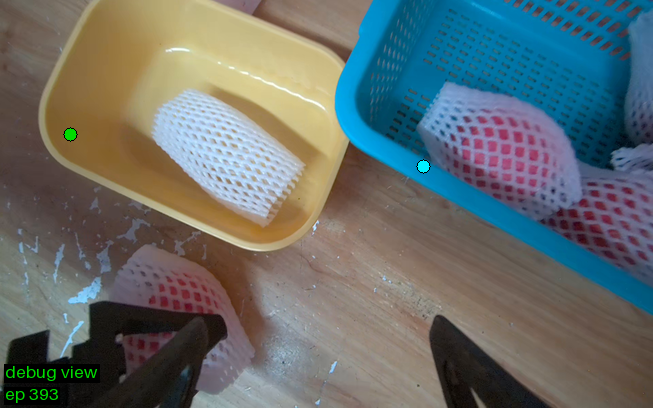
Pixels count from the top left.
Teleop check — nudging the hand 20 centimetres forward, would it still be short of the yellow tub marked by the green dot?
nope
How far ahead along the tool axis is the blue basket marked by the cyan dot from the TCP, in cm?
around 6.8 centimetres
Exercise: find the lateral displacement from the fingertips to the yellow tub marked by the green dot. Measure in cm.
21.6 centimetres to the left
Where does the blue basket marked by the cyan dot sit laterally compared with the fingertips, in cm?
6.1 centimetres to the right
